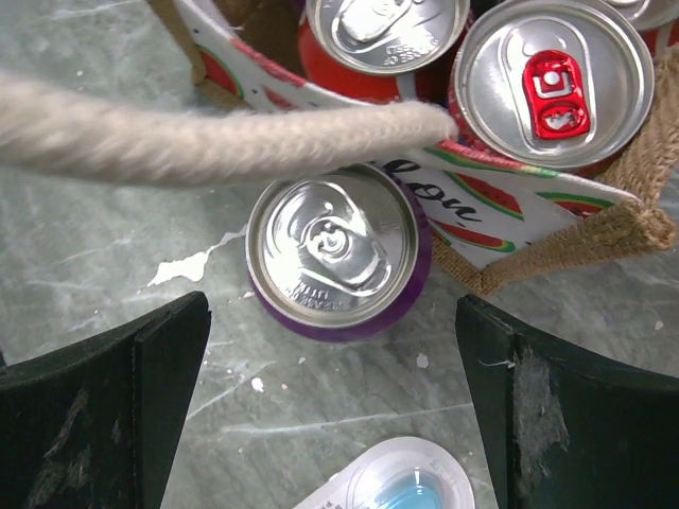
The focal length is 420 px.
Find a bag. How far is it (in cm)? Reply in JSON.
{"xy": [510, 222], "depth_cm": 14.4}
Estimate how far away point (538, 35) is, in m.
0.113
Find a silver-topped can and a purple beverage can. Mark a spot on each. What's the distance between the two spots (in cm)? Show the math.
Silver-topped can: at (550, 90), depth ~ 11.0 cm
Purple beverage can: at (337, 241), depth ~ 13.0 cm
Offset across the image ~ 6.9 cm
Depth offset = 13.0 - 11.0 = 2.0 cm
Total distance = sqrt(offset across the image**2 + depth offset**2) = sqrt(6.9**2 + 2.0**2) = 7.2 cm
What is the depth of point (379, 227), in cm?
13.0
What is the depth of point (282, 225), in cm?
13.3
